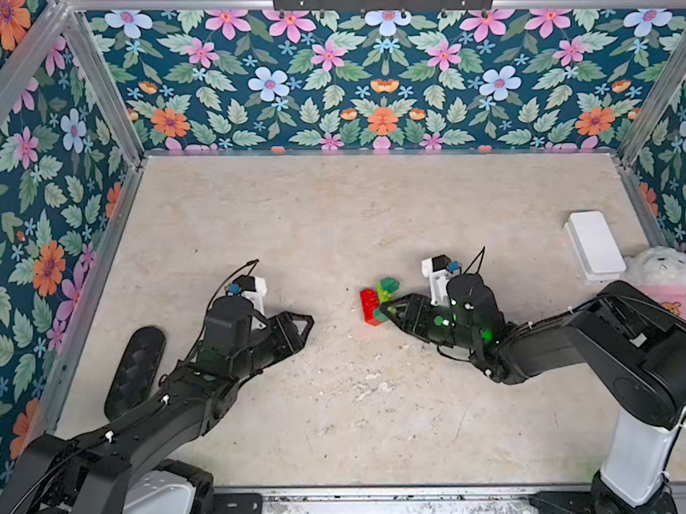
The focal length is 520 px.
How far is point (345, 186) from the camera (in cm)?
116.4
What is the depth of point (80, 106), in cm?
105.0
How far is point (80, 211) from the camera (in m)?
1.05
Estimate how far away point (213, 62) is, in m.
1.07
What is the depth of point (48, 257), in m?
0.95
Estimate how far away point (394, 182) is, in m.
1.17
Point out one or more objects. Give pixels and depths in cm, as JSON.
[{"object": "black hook rail", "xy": [362, 1], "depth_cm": 94.5}]
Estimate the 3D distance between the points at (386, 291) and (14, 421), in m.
0.66
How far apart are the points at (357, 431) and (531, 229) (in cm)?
55.4
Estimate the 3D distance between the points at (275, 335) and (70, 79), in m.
0.66
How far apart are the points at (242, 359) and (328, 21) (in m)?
0.64
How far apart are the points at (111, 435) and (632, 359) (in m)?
0.51
